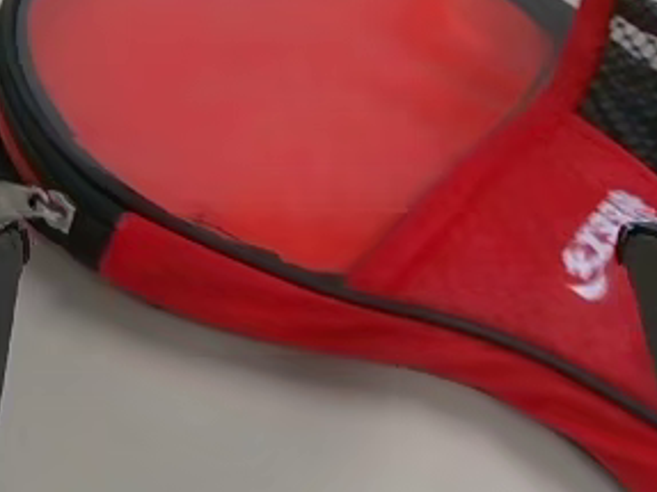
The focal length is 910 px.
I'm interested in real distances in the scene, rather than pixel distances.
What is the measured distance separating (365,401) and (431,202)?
5.1 centimetres

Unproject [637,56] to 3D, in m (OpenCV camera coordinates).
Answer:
(0.085, -0.053, 0.252)

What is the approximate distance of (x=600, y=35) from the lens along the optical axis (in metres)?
0.258

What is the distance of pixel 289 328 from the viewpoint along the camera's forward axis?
7.71 inches

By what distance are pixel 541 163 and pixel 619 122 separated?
0.030 m

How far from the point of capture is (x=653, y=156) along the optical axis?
0.798ft

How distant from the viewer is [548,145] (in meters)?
0.241

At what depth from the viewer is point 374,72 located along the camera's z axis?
0.255 meters

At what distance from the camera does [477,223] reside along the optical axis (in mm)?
222

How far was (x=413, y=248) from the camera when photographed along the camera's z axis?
0.697ft

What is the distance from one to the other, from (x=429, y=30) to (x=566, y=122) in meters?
0.051

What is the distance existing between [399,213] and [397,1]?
81 millimetres

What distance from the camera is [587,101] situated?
25.4cm

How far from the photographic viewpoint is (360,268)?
8.13 inches

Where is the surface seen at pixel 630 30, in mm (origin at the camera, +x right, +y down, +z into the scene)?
(84, -61, 255)

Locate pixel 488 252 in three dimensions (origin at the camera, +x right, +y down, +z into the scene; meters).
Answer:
(0.037, 0.001, 0.217)
